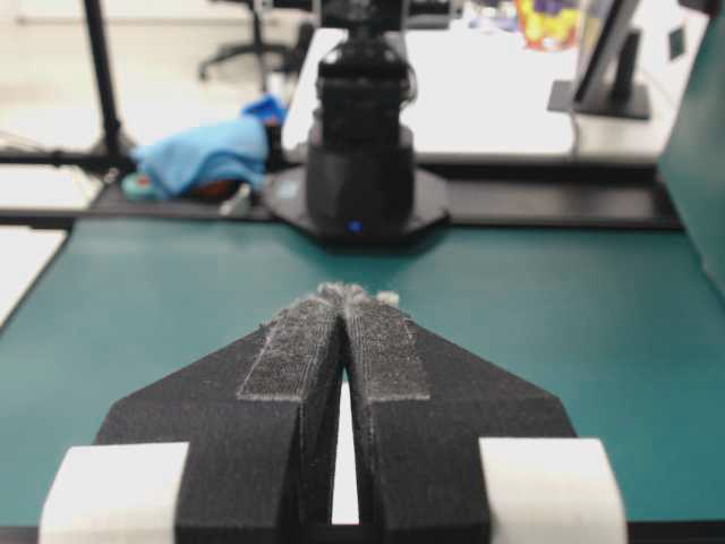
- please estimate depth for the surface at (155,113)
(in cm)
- Approximately 313.5 centimeters.
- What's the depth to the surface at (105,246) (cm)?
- Approximately 76.6 centimeters.
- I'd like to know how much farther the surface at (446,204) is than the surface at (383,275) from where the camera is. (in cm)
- Approximately 12.2 centimeters.
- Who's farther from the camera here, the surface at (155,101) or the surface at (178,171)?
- The surface at (155,101).
